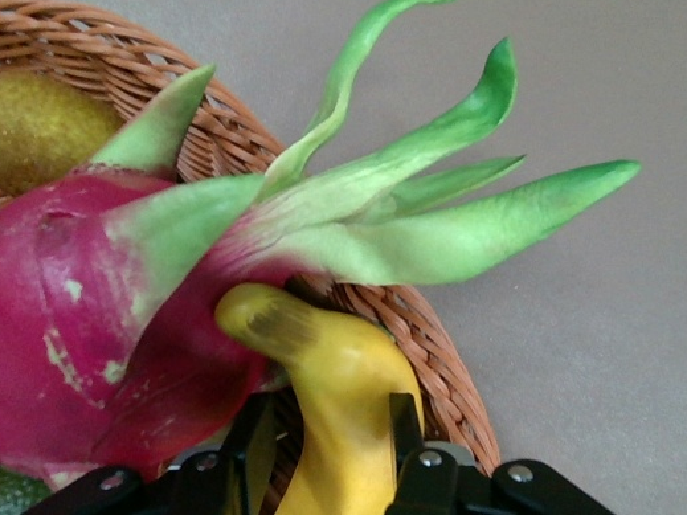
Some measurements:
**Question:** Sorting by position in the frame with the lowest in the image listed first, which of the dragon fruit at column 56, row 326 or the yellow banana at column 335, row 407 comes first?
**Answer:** the yellow banana

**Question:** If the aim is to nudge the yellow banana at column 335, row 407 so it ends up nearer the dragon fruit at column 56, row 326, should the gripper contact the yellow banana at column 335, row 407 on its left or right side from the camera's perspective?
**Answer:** right

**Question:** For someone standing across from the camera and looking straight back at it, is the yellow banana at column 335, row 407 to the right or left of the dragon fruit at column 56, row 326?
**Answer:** left

